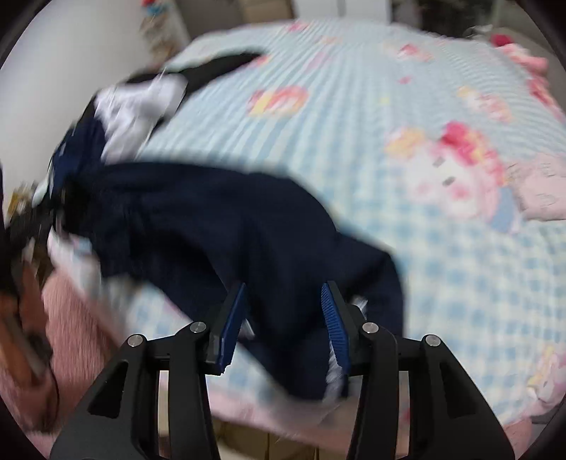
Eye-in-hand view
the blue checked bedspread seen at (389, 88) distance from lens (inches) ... 12.6
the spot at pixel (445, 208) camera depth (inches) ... 7.0
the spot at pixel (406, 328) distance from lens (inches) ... 5.2
